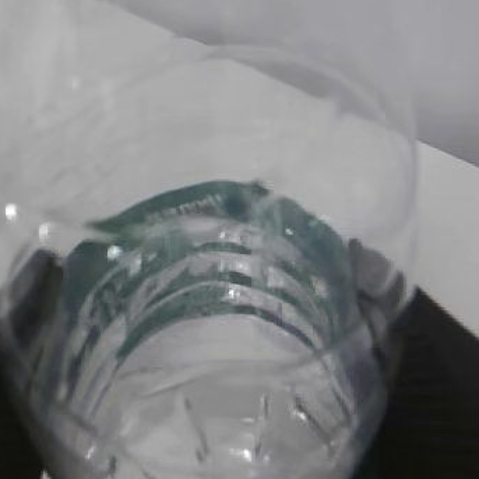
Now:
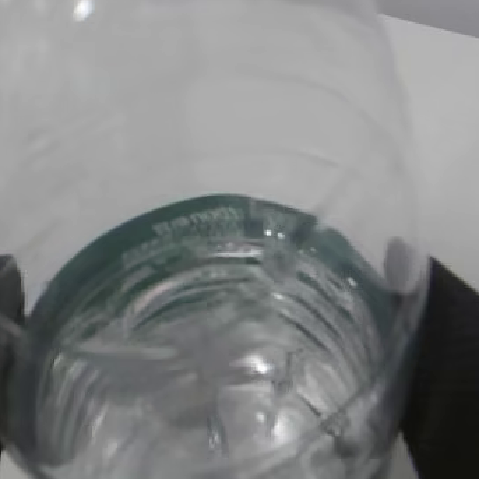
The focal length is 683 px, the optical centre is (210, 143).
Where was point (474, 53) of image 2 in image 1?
[420, 147]
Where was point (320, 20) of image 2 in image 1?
[297, 94]
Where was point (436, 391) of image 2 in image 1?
on the gripper
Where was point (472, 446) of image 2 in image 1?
on the gripper
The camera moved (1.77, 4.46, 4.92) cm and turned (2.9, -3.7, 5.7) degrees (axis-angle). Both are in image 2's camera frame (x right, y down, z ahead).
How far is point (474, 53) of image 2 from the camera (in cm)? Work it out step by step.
Match in image 1: (420, 147)
Lens distortion: small
Without the rotation = (420, 147) rotated by (-2.9, 3.7, -5.7) degrees = (471, 158)
Disparity in y = 158 - 53 = 105 px
Pixels from centre = 158 - 143 = 15 px
Depth = (focal length * move down - pixels from centre * move ahead) / disparity = (683 * 4.46 - 15 * 4.92) / 105 = (3046.18 - 73.8) / 105 = 2972.38 / 105 = 28.3 cm
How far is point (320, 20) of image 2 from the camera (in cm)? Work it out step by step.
Match in image 1: (297, 94)
Lens distortion: small
Without the rotation = (297, 94) rotated by (-2.9, 3.7, -5.7) degrees = (338, 118)
Disparity in y = 118 - 20 = 98 px
Pixels from centre = 118 - 143 = -25 px
Depth = (focal length * move down - pixels from centre * move ahead) / disparity = (683 * 4.46 - (-25) * 4.92) / 98 = (3046.18 - (-123)) / 98 = 3169.18 / 98 = 32.3 cm
